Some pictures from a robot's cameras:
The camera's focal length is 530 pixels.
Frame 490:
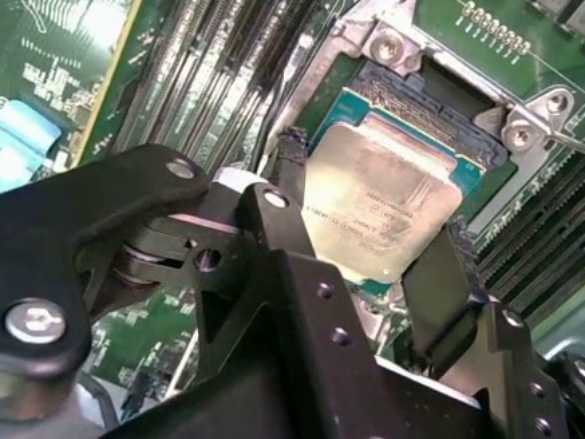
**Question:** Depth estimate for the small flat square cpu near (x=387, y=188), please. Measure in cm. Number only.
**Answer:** 14.1

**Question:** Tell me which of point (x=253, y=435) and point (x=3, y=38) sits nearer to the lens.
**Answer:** point (x=253, y=435)

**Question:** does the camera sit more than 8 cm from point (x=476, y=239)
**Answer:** yes

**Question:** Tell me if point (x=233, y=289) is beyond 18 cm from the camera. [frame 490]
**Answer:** no

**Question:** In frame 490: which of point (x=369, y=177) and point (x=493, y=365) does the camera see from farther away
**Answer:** point (x=369, y=177)

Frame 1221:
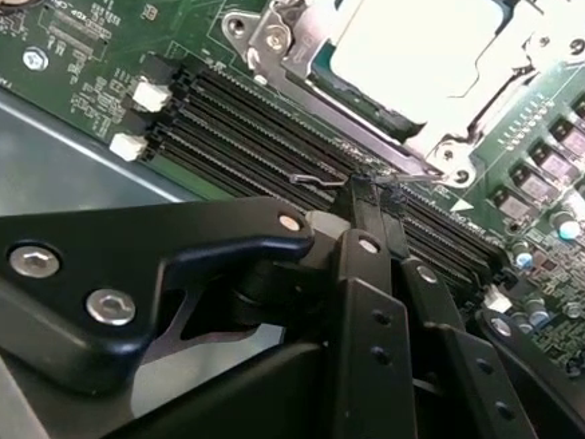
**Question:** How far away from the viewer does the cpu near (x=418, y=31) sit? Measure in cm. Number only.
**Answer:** 16.1

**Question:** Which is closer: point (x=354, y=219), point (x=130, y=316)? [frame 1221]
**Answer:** point (x=130, y=316)

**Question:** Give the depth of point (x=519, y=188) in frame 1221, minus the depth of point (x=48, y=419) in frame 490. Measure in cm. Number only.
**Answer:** 12.8

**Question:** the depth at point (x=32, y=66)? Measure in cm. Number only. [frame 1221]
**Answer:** 18.5

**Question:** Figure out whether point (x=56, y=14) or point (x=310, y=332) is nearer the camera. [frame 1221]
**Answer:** point (x=310, y=332)

